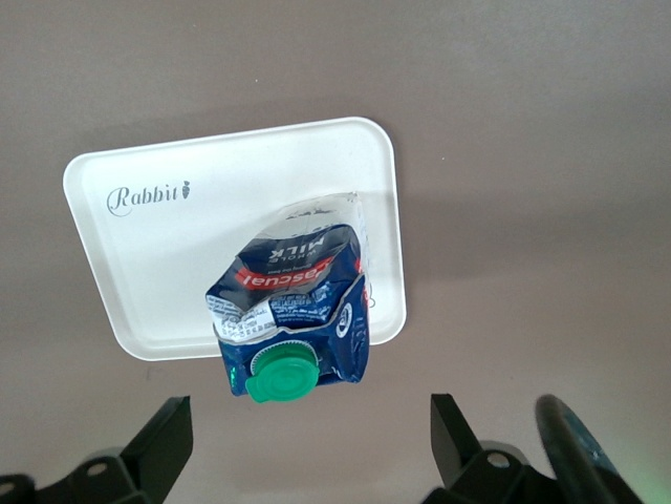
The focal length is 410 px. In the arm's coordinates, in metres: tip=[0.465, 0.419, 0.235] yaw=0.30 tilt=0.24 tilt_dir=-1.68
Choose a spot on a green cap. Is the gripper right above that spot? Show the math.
Green cap: pixel (285, 370)
Going straight down, the gripper lands at: (320, 359)
Offset right in the picture ≈ -0.016 m
Offset up in the picture ≈ -0.001 m
Picture right, in the arm's axes = (cos(yaw), sin(yaw)) = (cos(0.30), sin(0.30)) = (0.955, 0.296)
Picture up, in the arm's axes = (-sin(yaw), cos(yaw)) = (-0.296, 0.955)
Move = offset right · picture right + offset up · picture up = -0.016 · (0.955, 0.296) + (-0.001) · (-0.296, 0.955) = (-0.015, -0.006) m
Goal = tip + move = (0.465, 0.419) + (-0.015, -0.006) = (0.450, 0.413) m
Distance to move = √((-0.015)² + (-0.006)²) = 0.016 m
Lined up (within 0.02 m)? 0.016 < 0.02, so yes
